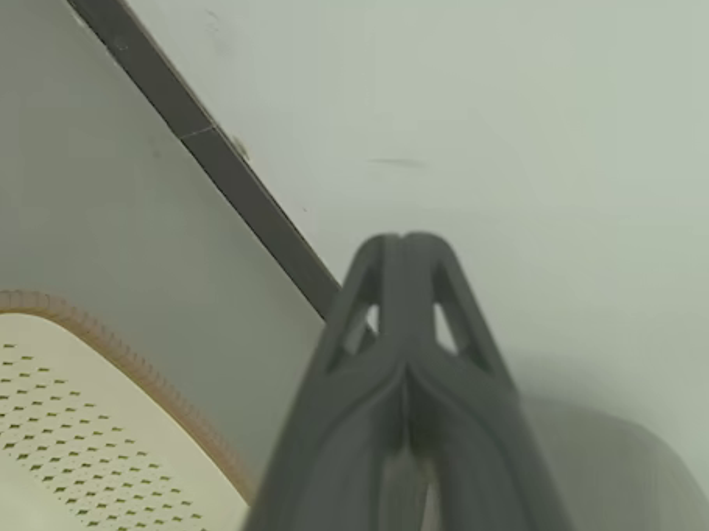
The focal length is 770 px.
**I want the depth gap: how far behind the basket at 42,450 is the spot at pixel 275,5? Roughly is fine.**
105 mm

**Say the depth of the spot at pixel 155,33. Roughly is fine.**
657 mm

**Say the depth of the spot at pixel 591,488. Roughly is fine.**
676 mm

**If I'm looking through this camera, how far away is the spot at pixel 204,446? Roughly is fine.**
482 mm

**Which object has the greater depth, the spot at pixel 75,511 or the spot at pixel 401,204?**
The spot at pixel 401,204

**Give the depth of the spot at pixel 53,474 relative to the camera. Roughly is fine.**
504 mm

